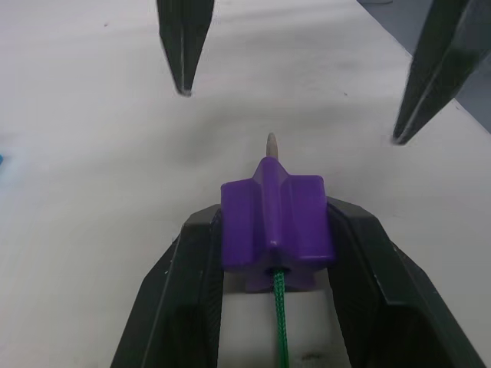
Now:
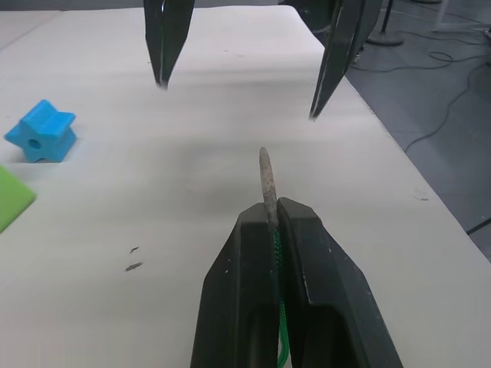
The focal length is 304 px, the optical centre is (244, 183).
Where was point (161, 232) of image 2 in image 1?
hidden
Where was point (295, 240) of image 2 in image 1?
on the gripper
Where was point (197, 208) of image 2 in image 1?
hidden
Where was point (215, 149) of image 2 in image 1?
[204, 160]
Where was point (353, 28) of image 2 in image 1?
moved
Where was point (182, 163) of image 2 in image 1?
[157, 189]
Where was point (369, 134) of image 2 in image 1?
hidden
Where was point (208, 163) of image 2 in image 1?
[195, 186]
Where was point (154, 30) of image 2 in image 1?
moved
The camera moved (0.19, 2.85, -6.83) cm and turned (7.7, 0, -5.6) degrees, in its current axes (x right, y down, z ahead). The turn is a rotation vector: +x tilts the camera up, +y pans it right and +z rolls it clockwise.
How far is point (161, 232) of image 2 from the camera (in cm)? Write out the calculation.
In image 1: hidden, so can't triangulate
Depth ≈ 15.2 cm
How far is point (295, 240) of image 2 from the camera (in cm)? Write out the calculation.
In image 1: it moves with the camera, so can't triangulate
Depth ≈ 7.1 cm
